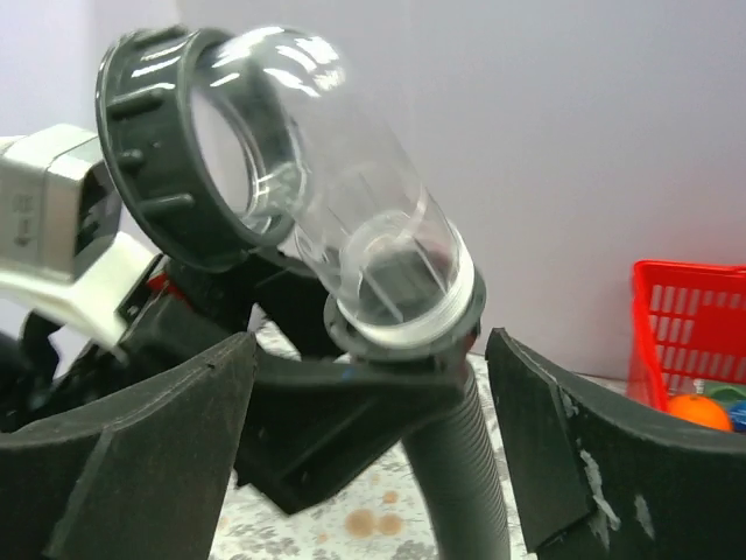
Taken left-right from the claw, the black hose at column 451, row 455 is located 1.4 inches right.
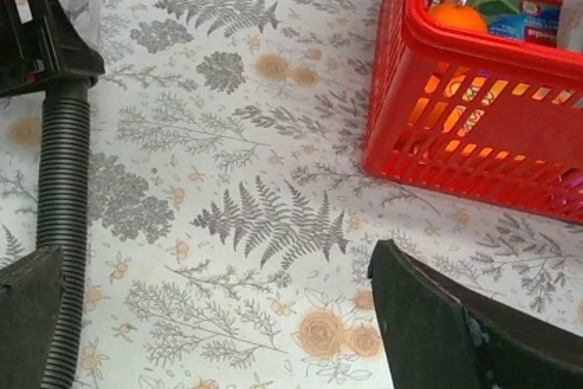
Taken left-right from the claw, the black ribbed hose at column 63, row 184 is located 5.6 inches left.
